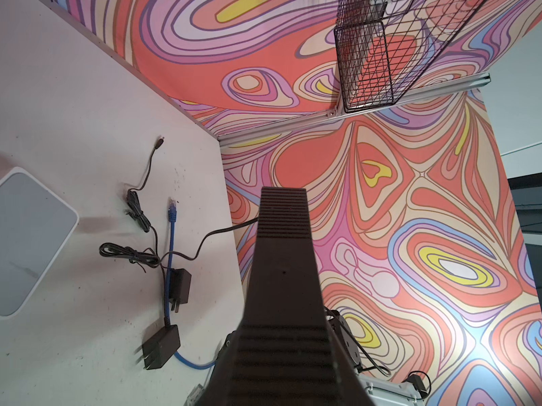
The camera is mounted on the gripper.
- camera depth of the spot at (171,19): 383 mm
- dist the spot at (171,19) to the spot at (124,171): 249 mm
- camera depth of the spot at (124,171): 365 mm
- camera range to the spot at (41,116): 263 mm
